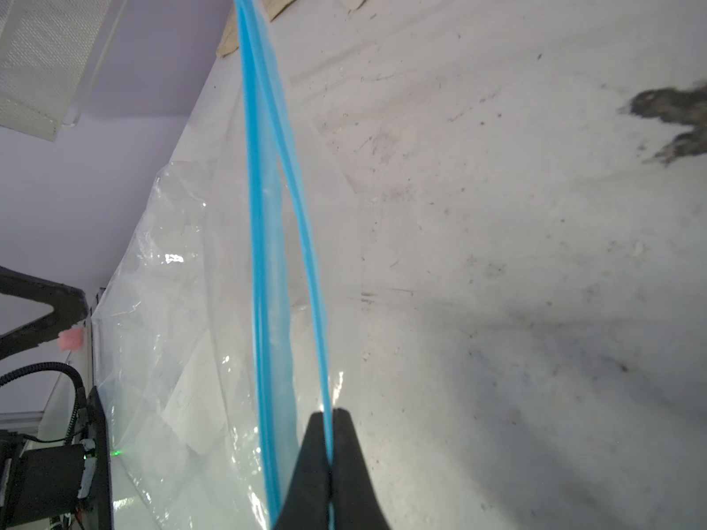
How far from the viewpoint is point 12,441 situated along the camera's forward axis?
0.853ft

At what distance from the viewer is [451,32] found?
17.4 cm

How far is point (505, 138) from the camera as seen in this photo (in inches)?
5.56

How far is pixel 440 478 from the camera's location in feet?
0.41

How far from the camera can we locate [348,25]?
23.7 centimetres

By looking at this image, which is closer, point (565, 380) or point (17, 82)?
point (565, 380)

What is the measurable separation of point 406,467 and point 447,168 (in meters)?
0.13

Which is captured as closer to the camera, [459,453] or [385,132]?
[459,453]

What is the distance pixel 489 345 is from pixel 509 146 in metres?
0.08

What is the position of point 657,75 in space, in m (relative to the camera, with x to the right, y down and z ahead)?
(0.108, -0.064, 0.115)

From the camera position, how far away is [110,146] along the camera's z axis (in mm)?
421

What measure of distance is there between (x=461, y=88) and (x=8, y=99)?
15.92 inches

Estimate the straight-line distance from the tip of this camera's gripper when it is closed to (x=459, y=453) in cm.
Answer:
6.1

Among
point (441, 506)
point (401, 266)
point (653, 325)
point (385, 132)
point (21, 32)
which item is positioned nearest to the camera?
point (653, 325)

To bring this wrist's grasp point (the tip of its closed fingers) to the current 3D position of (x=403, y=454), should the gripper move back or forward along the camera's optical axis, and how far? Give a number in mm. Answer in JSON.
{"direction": "forward", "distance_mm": 39}

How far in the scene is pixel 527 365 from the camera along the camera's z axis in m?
0.12

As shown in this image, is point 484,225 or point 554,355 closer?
point 554,355

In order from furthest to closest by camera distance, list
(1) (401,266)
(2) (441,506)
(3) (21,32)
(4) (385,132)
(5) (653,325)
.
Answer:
(3) (21,32) > (4) (385,132) > (1) (401,266) > (2) (441,506) > (5) (653,325)

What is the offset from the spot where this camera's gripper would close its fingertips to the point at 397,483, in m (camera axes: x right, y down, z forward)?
(0.028, 0.040, 0.038)

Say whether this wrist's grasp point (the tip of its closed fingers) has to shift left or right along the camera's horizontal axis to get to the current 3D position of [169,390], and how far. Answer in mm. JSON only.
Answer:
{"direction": "left", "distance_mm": 170}

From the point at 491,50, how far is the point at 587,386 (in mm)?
149

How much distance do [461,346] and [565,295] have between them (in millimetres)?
41

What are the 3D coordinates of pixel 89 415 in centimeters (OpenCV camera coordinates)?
(-32.7, 17.5, 34.5)

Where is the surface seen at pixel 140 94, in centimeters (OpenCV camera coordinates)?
(-32.3, -24.2, 41.7)

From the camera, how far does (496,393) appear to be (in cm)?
12.0

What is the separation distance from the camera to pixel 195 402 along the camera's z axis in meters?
0.24
